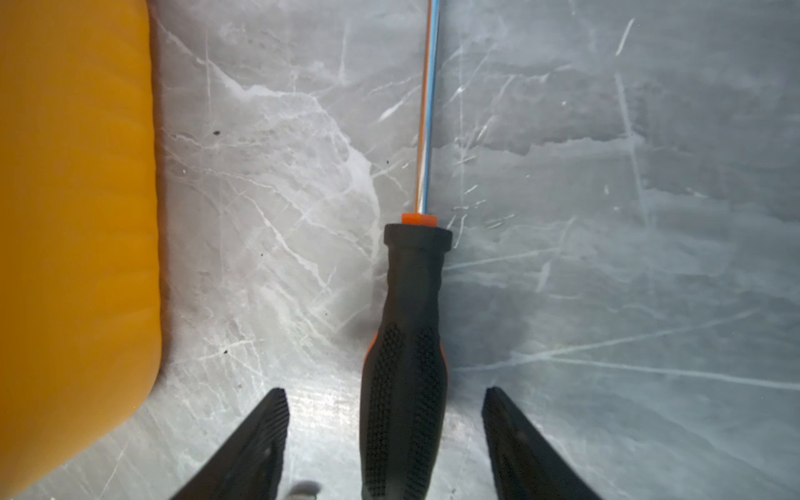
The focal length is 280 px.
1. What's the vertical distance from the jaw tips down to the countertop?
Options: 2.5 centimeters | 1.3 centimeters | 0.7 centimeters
2.5 centimeters
